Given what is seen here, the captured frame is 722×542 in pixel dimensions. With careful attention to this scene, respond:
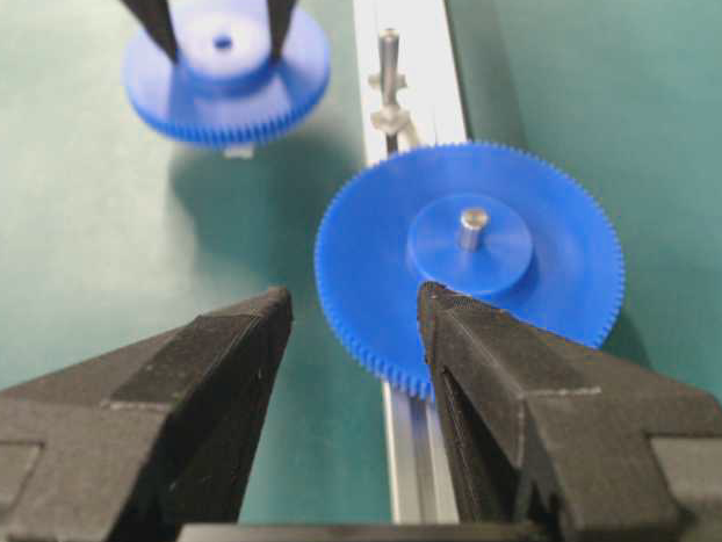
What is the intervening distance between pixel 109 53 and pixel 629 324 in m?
0.368

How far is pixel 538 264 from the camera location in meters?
0.347

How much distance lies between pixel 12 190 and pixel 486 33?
317mm

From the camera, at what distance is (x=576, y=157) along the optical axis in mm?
449

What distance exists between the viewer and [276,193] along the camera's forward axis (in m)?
0.436

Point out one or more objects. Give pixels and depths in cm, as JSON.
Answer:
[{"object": "shaft", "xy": [390, 53], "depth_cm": 40.4}, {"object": "rail", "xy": [421, 459], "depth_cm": 34.1}]

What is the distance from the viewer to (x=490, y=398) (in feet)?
0.348

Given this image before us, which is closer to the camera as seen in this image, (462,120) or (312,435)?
(312,435)

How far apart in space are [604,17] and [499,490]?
18.62 inches

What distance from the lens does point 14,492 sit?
0.255 feet

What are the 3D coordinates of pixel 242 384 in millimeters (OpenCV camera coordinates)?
(-19, 18, 117)

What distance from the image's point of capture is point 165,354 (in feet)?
0.342

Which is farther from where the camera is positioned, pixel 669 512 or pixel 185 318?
pixel 185 318

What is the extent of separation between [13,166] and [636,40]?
40.5 cm

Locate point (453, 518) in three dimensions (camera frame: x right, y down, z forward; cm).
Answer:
(4.0, 10.8, 32.8)

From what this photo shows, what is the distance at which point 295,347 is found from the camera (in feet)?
1.254

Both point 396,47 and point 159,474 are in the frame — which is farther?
point 396,47

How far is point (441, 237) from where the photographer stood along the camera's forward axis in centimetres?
34.6
